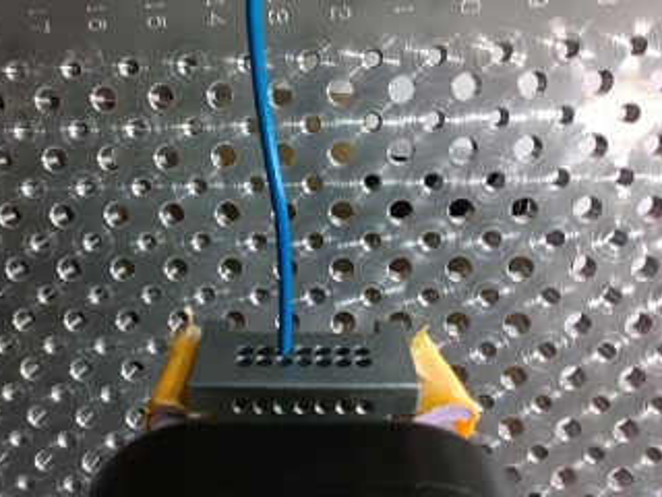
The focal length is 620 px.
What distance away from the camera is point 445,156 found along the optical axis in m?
0.209

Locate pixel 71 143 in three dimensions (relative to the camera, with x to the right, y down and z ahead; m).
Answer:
(-0.090, -0.036, 0.214)

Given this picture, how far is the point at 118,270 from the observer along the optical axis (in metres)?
0.226

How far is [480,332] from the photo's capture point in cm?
22.3

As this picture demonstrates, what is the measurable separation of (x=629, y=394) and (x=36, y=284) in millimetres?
218

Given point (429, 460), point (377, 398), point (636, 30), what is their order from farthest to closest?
point (636, 30) > point (377, 398) > point (429, 460)

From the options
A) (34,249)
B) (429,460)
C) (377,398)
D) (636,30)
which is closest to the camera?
(429,460)

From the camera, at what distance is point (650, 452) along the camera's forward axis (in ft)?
0.761

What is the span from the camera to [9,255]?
224 mm

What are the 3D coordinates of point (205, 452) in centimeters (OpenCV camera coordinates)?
(-1.6, 2.5, 7.6)

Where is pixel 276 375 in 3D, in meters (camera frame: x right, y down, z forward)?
(-0.009, 0.022, 0.106)

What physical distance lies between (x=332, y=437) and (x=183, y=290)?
155 mm

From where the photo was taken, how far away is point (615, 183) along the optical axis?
209 millimetres

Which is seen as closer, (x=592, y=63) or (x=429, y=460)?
(x=429, y=460)

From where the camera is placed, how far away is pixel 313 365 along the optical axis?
0.109 metres

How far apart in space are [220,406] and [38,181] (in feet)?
0.493

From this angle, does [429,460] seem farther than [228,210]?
No

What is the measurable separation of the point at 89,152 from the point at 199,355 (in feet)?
0.424

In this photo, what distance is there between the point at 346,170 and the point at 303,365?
0.370ft

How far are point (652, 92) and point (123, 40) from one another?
170 mm

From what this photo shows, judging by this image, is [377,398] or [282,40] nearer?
[377,398]

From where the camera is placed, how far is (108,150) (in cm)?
21.5

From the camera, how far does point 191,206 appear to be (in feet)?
0.712
